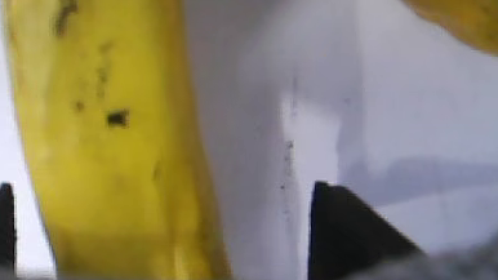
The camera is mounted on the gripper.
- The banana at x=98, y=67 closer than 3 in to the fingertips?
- yes
